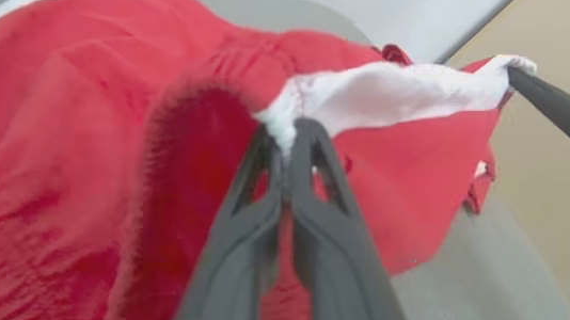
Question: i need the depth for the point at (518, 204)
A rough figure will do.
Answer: 1.3 metres

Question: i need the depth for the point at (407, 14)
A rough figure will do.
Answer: 1.1 metres

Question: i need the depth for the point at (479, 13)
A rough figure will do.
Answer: 1.3 metres

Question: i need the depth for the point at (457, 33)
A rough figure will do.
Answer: 1.3 metres

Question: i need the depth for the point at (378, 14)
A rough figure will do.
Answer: 1.0 metres

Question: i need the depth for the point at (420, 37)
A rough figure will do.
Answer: 1.2 metres

